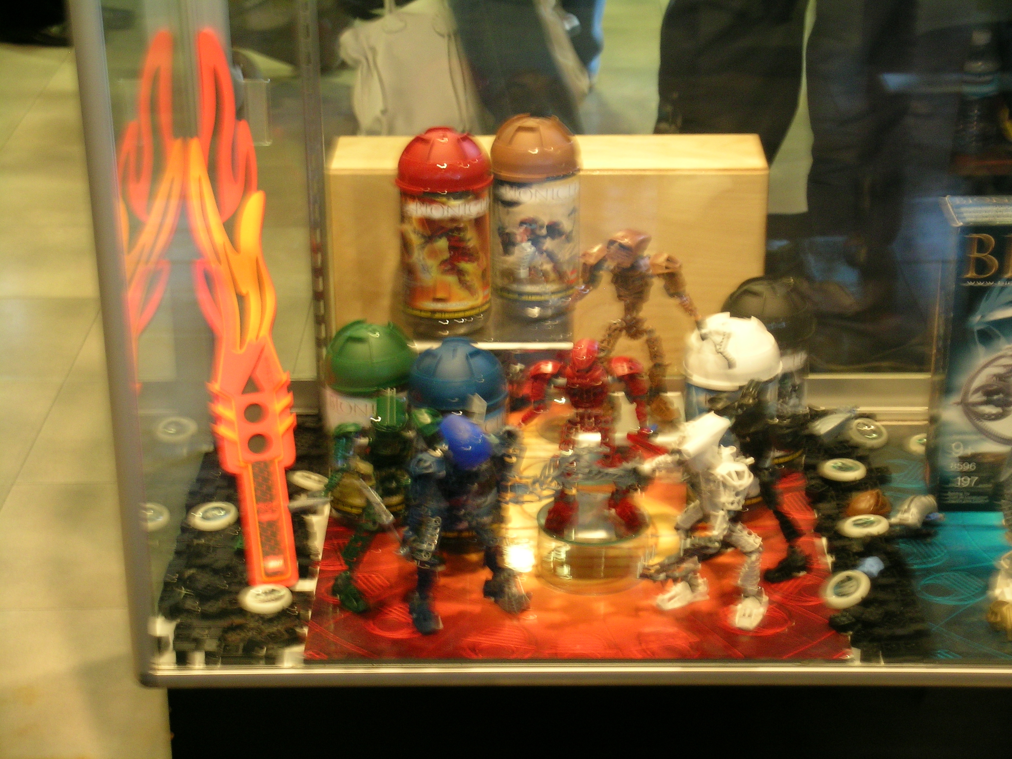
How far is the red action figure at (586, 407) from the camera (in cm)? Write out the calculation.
Opposite edges: (522, 416), (647, 416)
Actual span ≈ 10.9 cm
Span in pixels = 647 - 522 = 125 px
Focal length ≈ 2190 px
Depth = focal length · actual span / span in pixels = 2190 · 10.9 / 125 = 191.0 cm
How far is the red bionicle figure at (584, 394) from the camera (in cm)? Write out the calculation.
Opposite edges: (521, 417), (647, 416)
Actual span ≈ 11.0 cm
Span in pixels = √((647 - 521)² + (417 - 416)²) = 126 px
Depth = focal length · actual span / span in pixels = 2190 · 11.0 / 126 = 191.2 cm
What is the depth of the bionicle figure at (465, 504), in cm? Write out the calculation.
Opposite edges: (418, 409), (433, 633)
Actual span ≈ 19.2 cm
Span in pixels = √((433 - 418)² + (633 - 409)²) = 225 px
Depth = focal length · actual span / span in pixels = 2190 · 19.2 / 225 = 186.9 cm
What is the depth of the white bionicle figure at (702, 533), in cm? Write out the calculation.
Opposite edges: (714, 412), (734, 626)
Actual span ≈ 18.4 cm
Span in pixels = √((734 - 714)² + (626 - 412)²) = 215 px
Depth = focal length · actual span / span in pixels = 2190 · 18.4 / 215 = 187.4 cm
